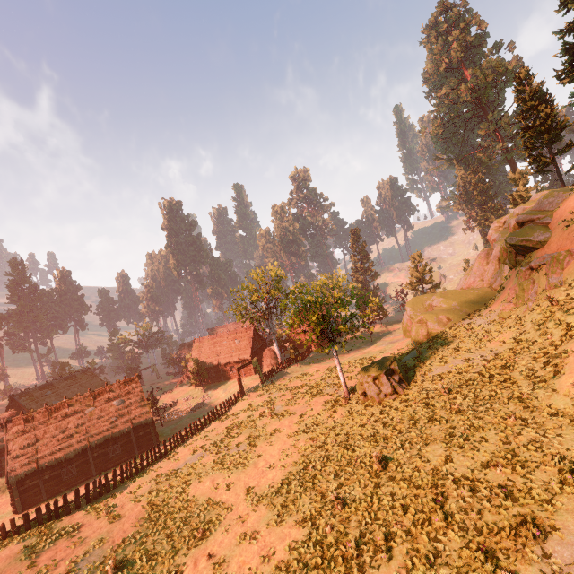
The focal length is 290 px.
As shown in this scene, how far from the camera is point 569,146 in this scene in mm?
32812

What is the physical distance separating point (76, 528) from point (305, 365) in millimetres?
30575

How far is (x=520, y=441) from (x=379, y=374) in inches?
375

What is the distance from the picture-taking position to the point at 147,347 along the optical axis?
70.4 meters

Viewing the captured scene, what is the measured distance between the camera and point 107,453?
30.5 meters

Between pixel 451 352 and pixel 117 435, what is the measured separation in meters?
34.0

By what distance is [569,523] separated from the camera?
8.27 m

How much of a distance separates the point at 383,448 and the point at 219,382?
39487 mm

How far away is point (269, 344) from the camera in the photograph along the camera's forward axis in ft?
191

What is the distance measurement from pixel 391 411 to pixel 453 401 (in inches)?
156

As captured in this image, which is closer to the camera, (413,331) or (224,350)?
(413,331)

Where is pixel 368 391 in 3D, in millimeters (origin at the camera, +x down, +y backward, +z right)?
(7708, -21172, 5988)

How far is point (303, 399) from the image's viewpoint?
2867 cm

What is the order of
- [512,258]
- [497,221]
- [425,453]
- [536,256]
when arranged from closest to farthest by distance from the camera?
[425,453] → [536,256] → [512,258] → [497,221]

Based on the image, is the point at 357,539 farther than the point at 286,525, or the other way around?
the point at 286,525

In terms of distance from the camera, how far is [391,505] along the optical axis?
11852 millimetres

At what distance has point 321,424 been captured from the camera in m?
21.8

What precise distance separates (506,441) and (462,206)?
256 ft

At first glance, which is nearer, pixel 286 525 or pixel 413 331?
pixel 286 525

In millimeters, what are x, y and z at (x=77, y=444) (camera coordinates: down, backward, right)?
(15999, -29172, -21286)

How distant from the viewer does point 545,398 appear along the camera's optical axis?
13000mm

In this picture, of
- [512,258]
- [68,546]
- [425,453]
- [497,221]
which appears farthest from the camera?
[497,221]

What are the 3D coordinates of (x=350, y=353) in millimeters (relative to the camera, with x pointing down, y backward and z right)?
(10709, -46000, 10134)
